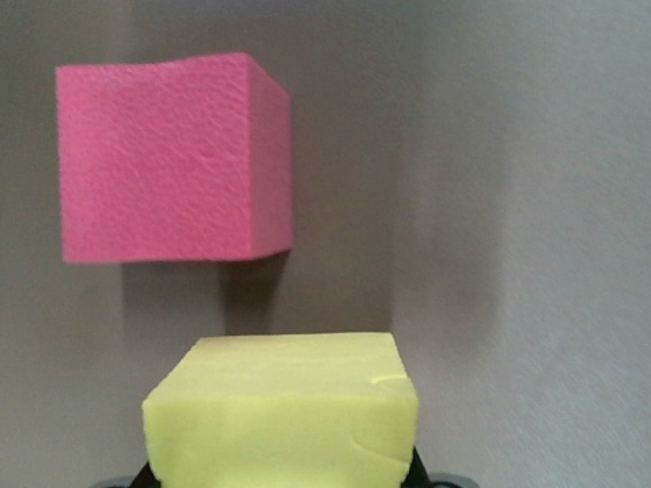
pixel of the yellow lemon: no yellow lemon visible
red block position in the image: (174,159)
